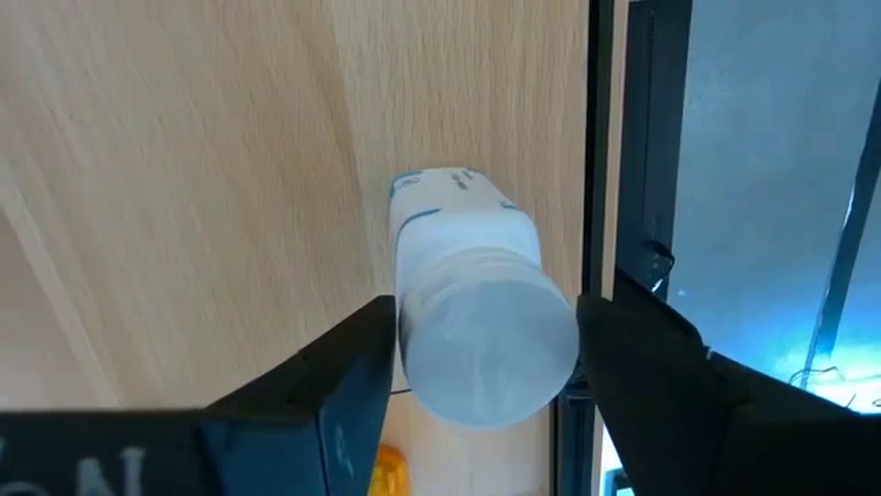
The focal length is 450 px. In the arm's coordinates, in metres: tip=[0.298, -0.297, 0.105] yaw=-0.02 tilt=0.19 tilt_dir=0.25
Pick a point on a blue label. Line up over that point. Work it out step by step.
Blue label: pixel (454, 226)
Where the gripper would land: (483, 321)
Gap right in the image ~ -0.006 m
Gap up in the image ~ 0.024 m
Image right, in the arm's axes = (cos(yaw), sin(yaw)) = (cos(-0.02), sin(-0.02)) = (1.000, -0.020)
Image up, in the arm's axes = (-sin(yaw), cos(yaw)) = (0.020, 1.000)
Move = gap right * image right + gap up * image up = -0.006 * (1.000, -0.020) + 0.024 * (0.020, 1.000) = (-0.006, 0.024) m
Goal = tip + move = (0.298, -0.297) + (-0.006, 0.024) = (0.292, -0.273) m
Length of the move = sqrt((-0.006)**2 + 0.024**2) = 0.025 m
Lined up to begin with (within 0.02 m)? 0.025 >= 0.02, so no
